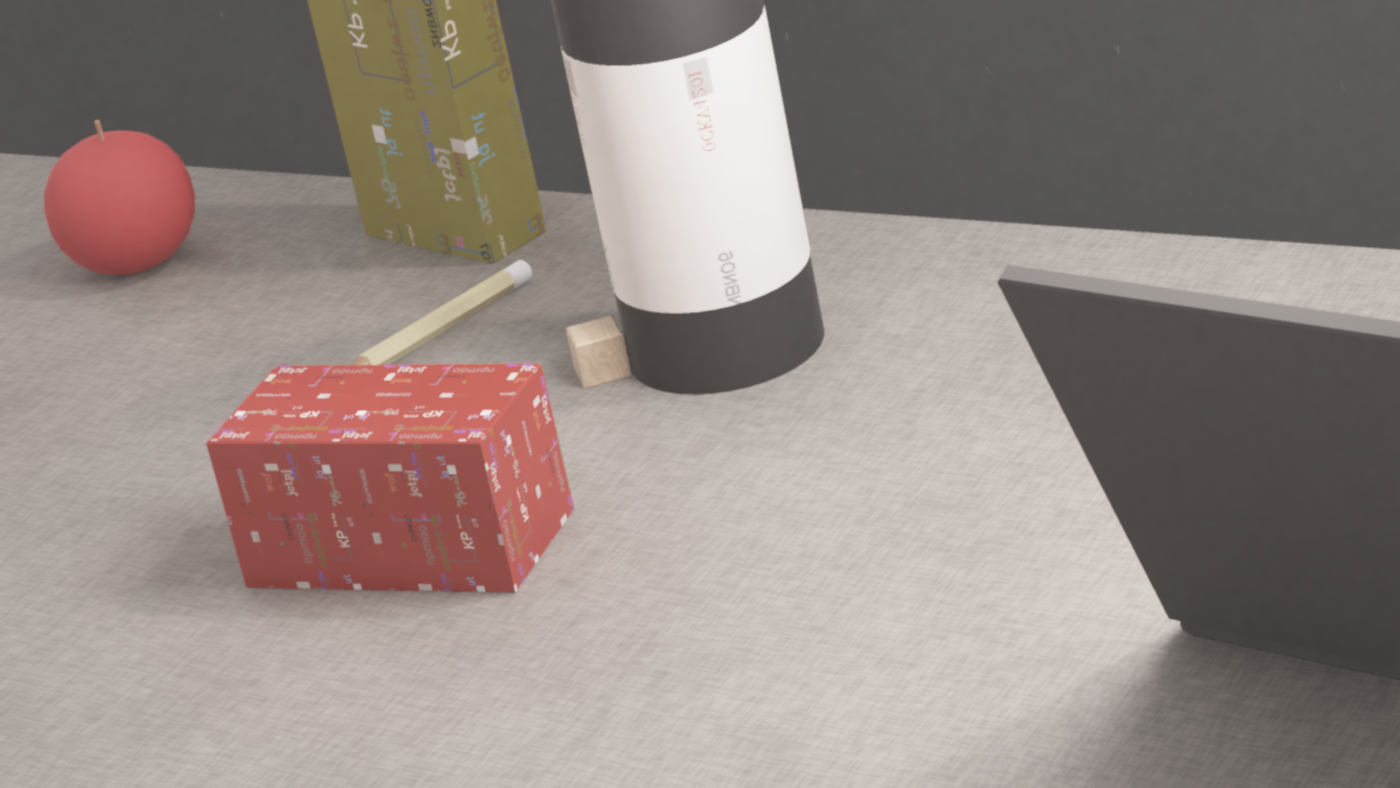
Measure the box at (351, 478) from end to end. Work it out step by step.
True span ≈ 14.2 cm
Edge pixels: (216, 480), (566, 477)
Span in the image = √((566 - 216)² + (480 - 477)²) = 350 px
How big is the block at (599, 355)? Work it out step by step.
True span ≈ 2.8 cm
Edge pixels: (590, 321), (606, 382)
Span in the image = √((606 - 590)² + (382 - 321)²) = 63 px
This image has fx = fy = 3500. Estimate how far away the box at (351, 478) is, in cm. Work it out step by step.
Depth = focal length · true span / span in the image = 3500 · 14.2 / 350 = 142.0 cm
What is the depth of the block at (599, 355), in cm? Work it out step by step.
Depth = focal length · true span / span in the image = 3500 · 2.8 / 63 = 155.6 cm
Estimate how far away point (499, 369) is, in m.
1.42
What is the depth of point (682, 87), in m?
1.46
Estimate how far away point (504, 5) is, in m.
1.97
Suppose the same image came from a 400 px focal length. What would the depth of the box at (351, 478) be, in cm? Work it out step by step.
Depth = focal length · true span / span in the image = 400 · 14.2 / 350 = 16.2 cm
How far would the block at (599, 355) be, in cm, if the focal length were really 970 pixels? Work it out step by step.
Depth = focal length · true span / span in the image = 970 · 2.8 / 63 = 43.1 cm
